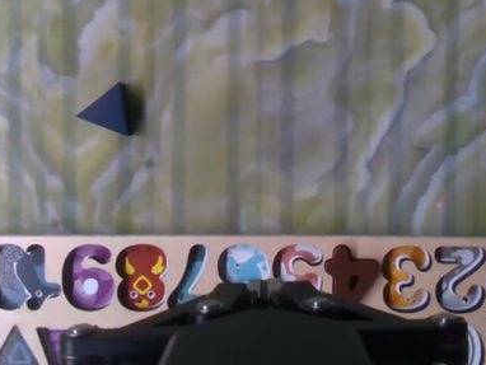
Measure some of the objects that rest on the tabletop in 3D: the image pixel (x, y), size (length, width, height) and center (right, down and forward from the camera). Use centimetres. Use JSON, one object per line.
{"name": "dark blue triangle block", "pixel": [117, 110], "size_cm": [3.8, 3.3, 1.6], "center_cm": [-9.1, -4.9, 41.8]}

